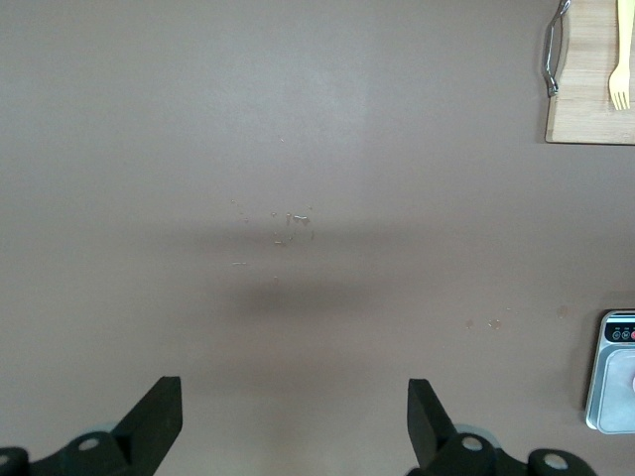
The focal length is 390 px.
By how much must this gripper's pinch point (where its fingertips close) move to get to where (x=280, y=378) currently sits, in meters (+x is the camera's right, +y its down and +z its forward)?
(-0.051, 0.145, 0.420)

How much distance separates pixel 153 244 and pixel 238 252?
0.384 feet

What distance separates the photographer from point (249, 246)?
0.537 m

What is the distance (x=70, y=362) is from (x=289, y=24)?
562mm

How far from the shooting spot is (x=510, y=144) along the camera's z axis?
52.6 cm

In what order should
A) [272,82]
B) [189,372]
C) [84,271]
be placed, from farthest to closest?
1. [189,372]
2. [84,271]
3. [272,82]

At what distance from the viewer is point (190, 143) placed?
0.502 metres

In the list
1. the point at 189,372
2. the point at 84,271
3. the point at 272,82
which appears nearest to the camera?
the point at 272,82

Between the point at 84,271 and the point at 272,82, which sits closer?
the point at 272,82

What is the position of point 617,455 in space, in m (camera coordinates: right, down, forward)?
(0.506, 0.364, 0.652)

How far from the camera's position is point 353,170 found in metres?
0.522

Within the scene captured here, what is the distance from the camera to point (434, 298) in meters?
0.571

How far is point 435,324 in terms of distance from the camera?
580mm

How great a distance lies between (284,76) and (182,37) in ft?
0.438

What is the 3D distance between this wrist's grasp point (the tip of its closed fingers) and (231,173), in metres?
0.397

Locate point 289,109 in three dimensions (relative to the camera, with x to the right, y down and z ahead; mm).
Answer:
(-41, -173, 500)

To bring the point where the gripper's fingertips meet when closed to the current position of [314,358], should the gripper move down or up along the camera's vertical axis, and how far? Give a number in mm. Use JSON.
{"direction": "down", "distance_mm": 113}

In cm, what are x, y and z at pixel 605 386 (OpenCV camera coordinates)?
(43.7, 22.1, 58.4)

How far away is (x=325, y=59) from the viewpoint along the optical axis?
489mm

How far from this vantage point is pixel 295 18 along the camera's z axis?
1.560 feet

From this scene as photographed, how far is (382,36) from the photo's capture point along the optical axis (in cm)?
48.6

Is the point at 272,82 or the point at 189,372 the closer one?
the point at 272,82

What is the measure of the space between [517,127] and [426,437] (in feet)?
1.678

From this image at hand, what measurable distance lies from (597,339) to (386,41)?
55.3cm

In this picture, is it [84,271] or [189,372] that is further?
[189,372]

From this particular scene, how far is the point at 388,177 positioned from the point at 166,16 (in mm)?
344

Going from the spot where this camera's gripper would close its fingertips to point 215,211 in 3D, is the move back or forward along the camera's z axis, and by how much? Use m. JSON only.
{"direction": "forward", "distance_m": 0.360}
